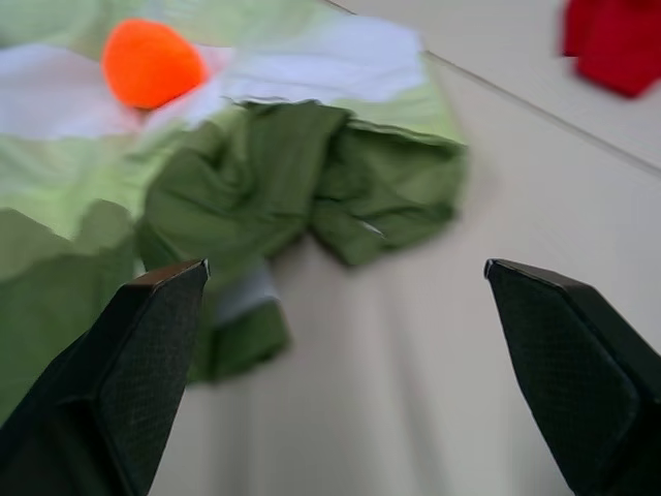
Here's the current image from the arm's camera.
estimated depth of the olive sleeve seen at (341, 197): 22.9 cm
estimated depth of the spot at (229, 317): 20.4 cm
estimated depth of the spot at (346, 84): 30.7 cm
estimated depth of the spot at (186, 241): 20.9 cm
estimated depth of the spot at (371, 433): 18.3 cm
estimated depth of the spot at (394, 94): 29.5 cm
